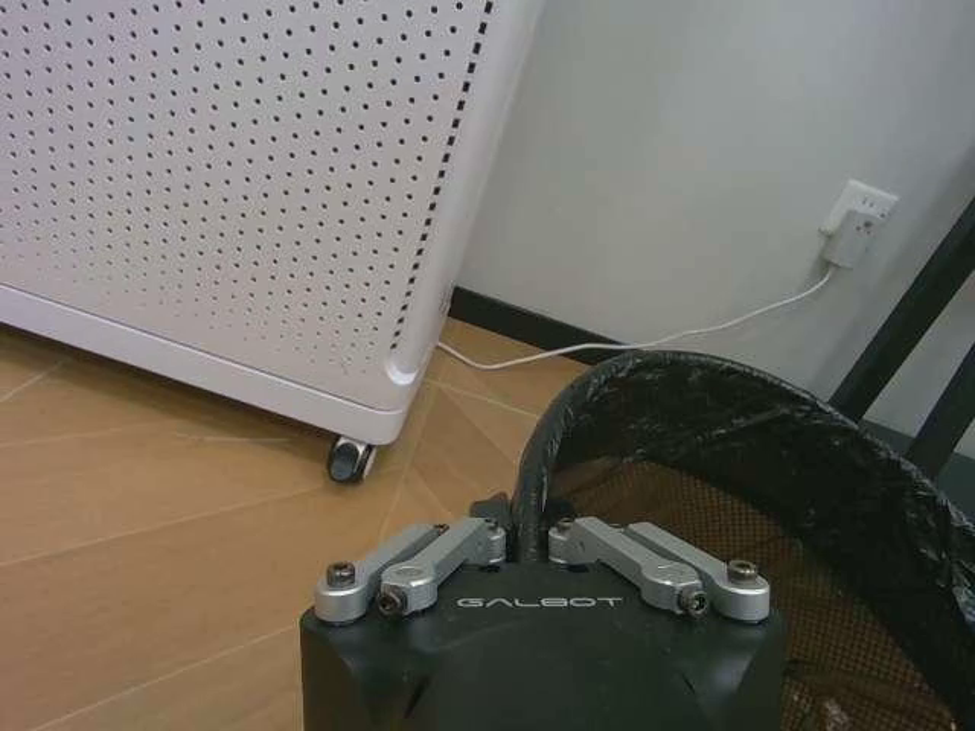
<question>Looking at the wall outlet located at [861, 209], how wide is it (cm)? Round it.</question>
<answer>7</answer>
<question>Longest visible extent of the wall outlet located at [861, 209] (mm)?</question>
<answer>121</answer>
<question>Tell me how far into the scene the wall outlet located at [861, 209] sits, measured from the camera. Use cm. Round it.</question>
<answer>91</answer>
